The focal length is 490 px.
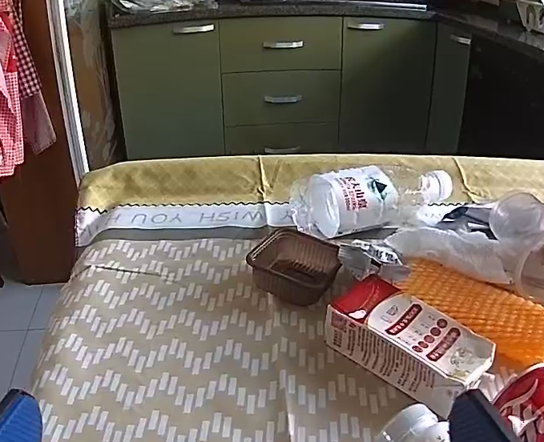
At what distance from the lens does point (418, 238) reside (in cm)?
43.3

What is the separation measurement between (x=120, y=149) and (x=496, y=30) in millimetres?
1477

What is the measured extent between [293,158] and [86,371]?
352 mm

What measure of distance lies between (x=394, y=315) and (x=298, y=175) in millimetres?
269

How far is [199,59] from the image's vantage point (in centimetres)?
177.1

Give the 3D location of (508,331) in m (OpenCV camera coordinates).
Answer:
(0.176, 0.078, 0.330)

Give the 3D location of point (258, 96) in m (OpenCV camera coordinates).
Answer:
(-0.049, -0.483, 1.872)

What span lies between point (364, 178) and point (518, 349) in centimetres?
22.1

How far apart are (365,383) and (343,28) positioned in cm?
169.6

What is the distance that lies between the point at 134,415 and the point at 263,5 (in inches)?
67.85

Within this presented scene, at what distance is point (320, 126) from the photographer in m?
1.972

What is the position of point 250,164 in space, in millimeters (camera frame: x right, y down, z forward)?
(-25, -66, 576)

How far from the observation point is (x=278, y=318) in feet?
1.244

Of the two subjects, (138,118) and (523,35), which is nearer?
(523,35)

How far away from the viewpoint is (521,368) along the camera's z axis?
327 mm

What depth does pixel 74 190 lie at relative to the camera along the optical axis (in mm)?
1363

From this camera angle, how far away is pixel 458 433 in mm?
98

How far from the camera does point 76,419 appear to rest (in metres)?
0.291

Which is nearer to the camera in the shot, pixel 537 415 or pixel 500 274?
pixel 537 415

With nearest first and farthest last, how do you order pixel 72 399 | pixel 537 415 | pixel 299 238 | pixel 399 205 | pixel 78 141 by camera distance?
pixel 537 415 → pixel 72 399 → pixel 299 238 → pixel 399 205 → pixel 78 141

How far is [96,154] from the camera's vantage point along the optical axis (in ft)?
5.008

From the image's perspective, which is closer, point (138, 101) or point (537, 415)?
point (537, 415)

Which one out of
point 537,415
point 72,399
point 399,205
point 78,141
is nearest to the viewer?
point 537,415
